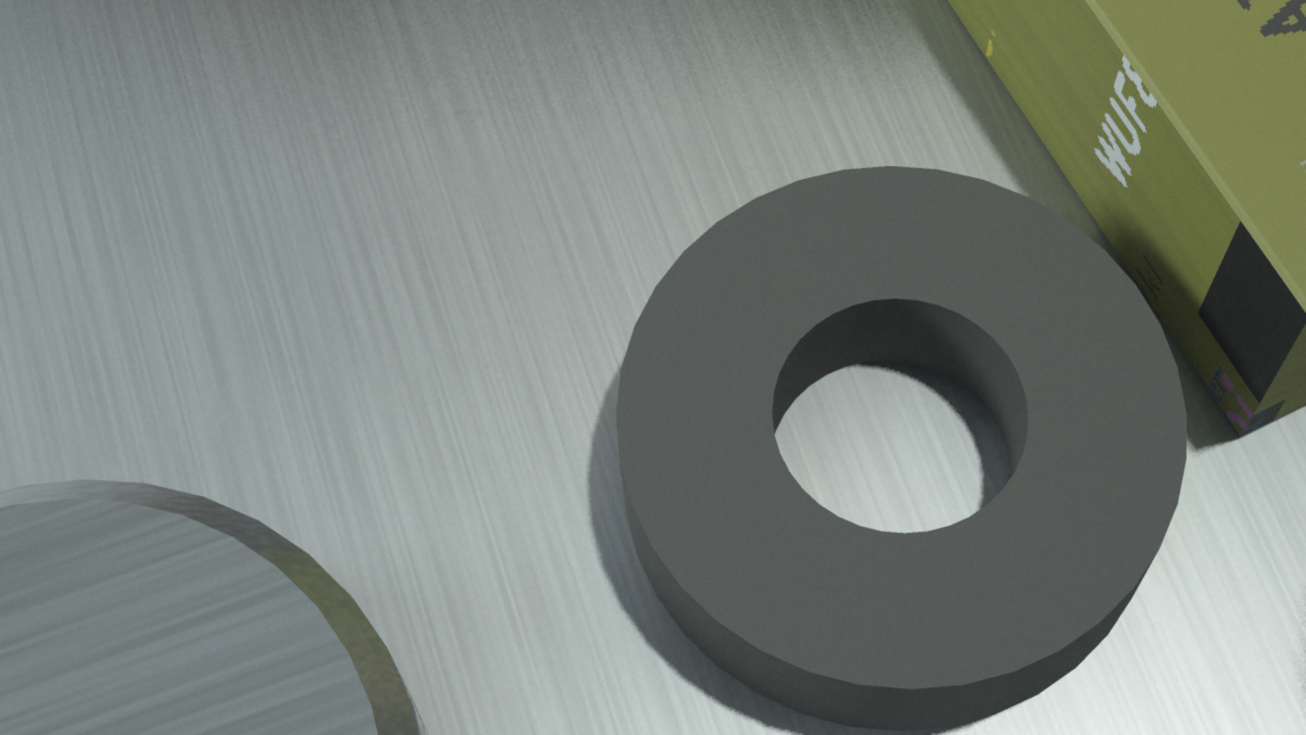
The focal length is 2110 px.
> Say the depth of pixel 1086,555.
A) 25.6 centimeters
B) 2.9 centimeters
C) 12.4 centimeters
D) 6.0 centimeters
A
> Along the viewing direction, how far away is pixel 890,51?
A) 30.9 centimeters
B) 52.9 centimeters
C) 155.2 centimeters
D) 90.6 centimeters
A
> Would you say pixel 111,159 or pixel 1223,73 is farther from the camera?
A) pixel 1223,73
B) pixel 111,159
B
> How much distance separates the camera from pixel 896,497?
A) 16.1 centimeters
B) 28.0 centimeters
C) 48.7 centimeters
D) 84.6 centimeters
B
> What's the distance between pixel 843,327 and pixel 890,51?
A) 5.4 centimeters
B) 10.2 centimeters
A
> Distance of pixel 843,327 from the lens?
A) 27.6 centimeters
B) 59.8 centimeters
A
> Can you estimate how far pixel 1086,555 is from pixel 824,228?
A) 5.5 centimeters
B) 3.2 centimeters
A
